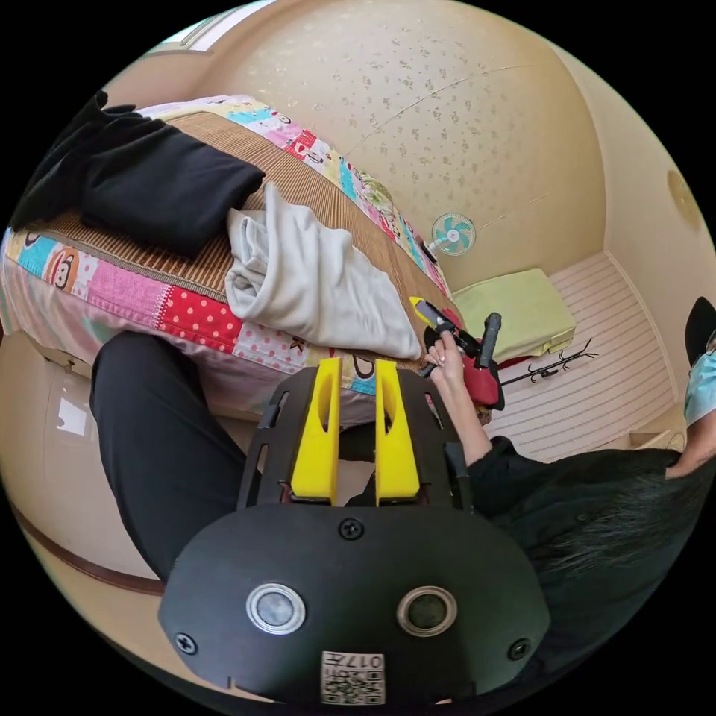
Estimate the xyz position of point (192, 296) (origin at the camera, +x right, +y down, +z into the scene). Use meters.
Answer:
(-0.213, -0.088, 0.210)

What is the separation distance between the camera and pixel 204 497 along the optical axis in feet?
0.498

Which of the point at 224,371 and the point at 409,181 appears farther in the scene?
the point at 409,181

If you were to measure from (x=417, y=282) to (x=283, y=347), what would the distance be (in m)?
0.909

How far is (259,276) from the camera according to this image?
24.8 cm

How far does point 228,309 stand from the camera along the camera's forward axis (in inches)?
9.64

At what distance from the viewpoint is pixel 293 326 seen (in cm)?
28.8

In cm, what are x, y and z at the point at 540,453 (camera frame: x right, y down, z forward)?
(210.7, 101.7, 181.0)

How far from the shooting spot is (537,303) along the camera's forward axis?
187.6 cm

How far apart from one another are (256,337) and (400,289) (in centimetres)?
63.8

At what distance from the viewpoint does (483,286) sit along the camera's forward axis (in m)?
2.250

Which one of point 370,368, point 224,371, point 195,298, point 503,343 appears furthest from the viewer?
point 503,343

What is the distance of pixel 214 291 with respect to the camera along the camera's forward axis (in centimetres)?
23.1

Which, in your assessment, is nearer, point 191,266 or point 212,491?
point 212,491

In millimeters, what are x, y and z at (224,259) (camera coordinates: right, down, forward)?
(-205, -161, 256)

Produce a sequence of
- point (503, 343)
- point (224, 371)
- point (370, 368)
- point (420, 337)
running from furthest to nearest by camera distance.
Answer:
1. point (503, 343)
2. point (420, 337)
3. point (370, 368)
4. point (224, 371)

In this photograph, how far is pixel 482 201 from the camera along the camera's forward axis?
1361mm

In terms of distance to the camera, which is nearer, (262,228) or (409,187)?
(262,228)

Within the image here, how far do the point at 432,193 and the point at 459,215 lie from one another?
303 millimetres

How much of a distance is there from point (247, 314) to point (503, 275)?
2.914 m

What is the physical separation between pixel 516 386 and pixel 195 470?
288.5cm

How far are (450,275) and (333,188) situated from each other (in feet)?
6.218

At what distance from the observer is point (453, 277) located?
2.205 meters
